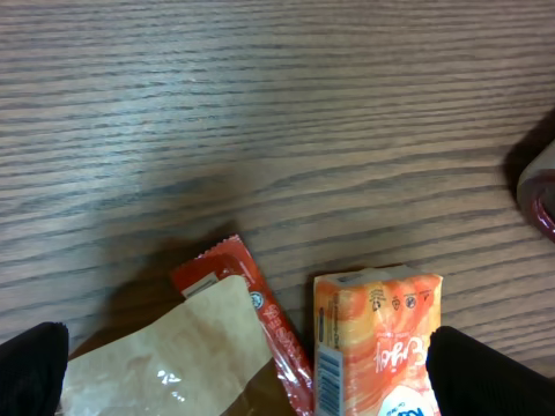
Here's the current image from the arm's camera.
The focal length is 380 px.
From the viewpoint of this photo, the spot at pixel (352, 118) is 17.1 cm away.
The direct distance between the spot at pixel (243, 276) and the spot at pixel (400, 290) works out to 6.4 cm.
The camera depth at the spot at pixel (141, 325) is 16.1 cm.
